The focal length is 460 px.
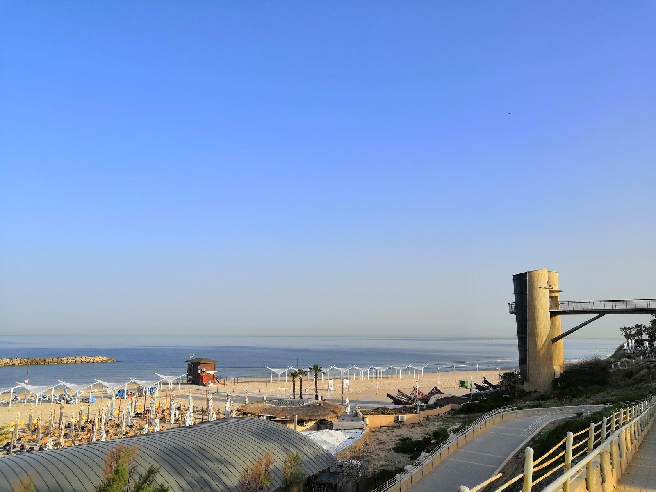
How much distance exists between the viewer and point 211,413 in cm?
3444

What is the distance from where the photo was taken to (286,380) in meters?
79.4

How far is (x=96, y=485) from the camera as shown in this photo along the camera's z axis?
1244 cm

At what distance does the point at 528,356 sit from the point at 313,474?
26.5 m

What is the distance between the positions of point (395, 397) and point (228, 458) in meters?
36.1

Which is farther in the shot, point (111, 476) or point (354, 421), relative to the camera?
point (354, 421)

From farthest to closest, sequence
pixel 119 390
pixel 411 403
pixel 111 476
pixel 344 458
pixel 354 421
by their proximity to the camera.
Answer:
pixel 119 390 → pixel 411 403 → pixel 354 421 → pixel 344 458 → pixel 111 476

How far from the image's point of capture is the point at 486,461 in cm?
1719

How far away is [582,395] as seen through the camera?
109 ft

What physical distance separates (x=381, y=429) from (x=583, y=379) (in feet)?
57.8

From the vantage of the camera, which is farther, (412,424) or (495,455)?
(412,424)

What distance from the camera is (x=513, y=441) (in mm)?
19922

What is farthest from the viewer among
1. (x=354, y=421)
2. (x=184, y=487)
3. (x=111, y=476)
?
(x=354, y=421)

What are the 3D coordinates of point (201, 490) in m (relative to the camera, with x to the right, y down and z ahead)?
(-3.72, 7.16, 13.48)

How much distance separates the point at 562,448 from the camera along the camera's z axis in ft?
47.5

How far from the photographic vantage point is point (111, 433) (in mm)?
30625

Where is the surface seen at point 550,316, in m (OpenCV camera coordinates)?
(18.49, 5.88, 38.19)

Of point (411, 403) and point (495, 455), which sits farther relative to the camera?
point (411, 403)

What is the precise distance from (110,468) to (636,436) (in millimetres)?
13097

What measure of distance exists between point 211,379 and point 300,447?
173 ft

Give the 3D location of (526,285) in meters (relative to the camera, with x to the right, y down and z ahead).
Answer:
(16.66, 3.32, 38.59)

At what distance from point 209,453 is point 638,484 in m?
12.5

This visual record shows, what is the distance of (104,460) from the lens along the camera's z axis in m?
13.6
